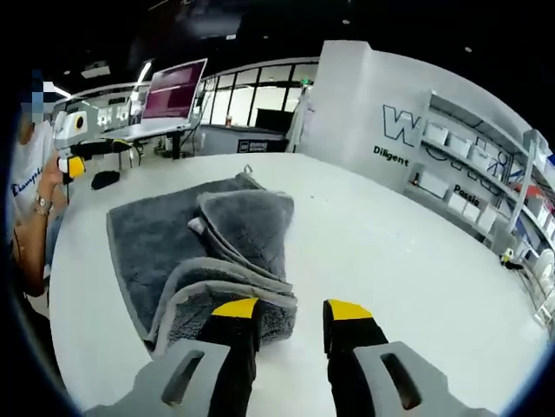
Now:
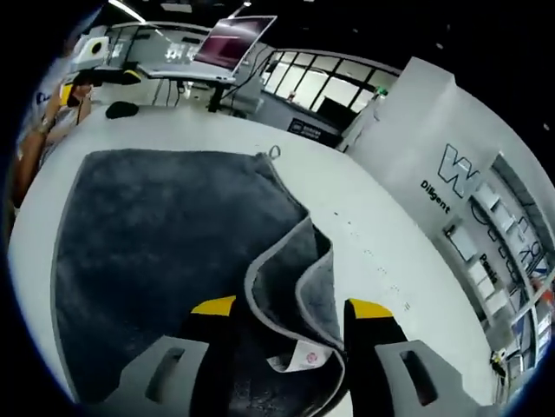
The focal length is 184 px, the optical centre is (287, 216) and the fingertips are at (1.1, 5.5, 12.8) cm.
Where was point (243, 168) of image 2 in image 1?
[234, 188]
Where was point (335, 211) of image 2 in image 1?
[311, 195]
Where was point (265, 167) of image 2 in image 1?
[247, 181]
